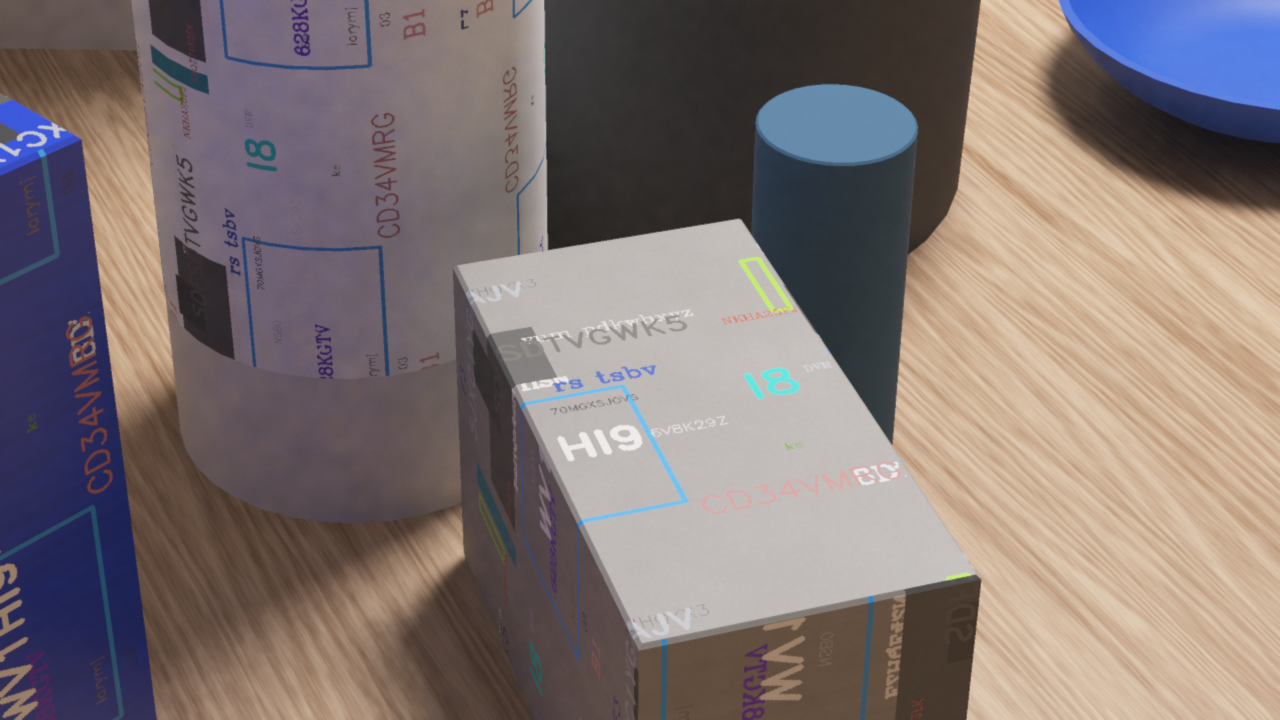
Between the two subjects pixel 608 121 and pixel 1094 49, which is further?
pixel 1094 49

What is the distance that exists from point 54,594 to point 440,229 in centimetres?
14.0

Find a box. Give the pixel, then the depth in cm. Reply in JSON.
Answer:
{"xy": [693, 496], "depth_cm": 47.9}

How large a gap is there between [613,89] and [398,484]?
11.0 cm

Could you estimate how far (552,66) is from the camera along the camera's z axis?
62.6 centimetres

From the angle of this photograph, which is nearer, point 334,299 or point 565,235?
point 334,299

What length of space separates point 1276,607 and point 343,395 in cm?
20.9

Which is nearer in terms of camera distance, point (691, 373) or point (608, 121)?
point (691, 373)

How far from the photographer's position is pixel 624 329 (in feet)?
1.716

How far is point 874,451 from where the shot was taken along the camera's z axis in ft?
1.610

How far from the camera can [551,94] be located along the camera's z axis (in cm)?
63.1

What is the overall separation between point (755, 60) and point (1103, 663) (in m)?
0.166

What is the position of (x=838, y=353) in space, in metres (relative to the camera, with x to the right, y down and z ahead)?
(0.044, -0.001, 0.589)

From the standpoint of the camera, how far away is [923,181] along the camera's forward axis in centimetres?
68.0

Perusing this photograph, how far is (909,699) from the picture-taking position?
47.3 cm

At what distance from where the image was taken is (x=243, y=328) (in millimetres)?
571

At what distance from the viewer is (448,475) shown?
595mm

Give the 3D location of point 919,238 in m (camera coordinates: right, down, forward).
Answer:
(0.073, -0.032, 0.692)
